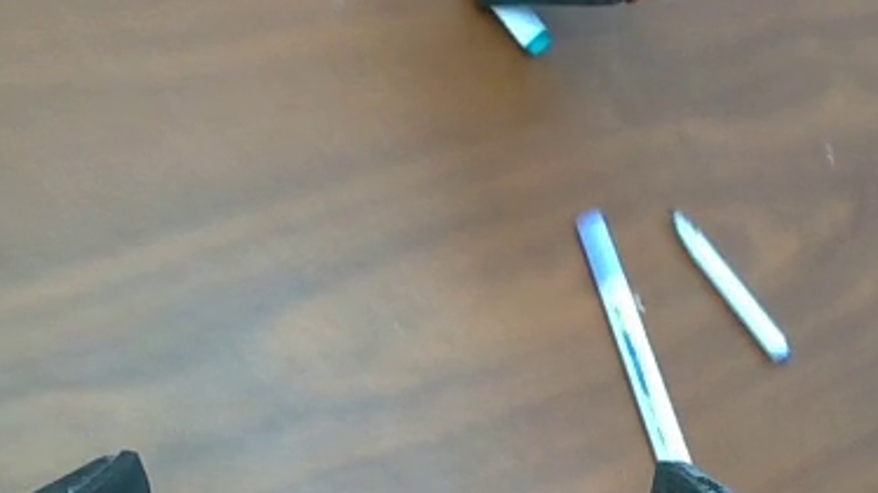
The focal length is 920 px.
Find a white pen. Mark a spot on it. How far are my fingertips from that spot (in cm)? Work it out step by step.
Where the fingertips would meet: pixel (393, 482), depth ≈ 14.8 cm
White pen: pixel (728, 287), depth ≈ 42.7 cm
Ahead = object depth - fingertip depth = 42.7 - 14.8 = 27.9 cm
Right of the fingertips ≈ 14.1 cm
Down from the fingertips ≈ -4.5 cm
Distance = √(ahead² + right² + down²) = √(27.9² + 14.1² + (-4.5)²) = 31.6 cm
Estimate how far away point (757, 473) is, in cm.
41.2
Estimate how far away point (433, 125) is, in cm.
39.4
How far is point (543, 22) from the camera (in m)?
0.428
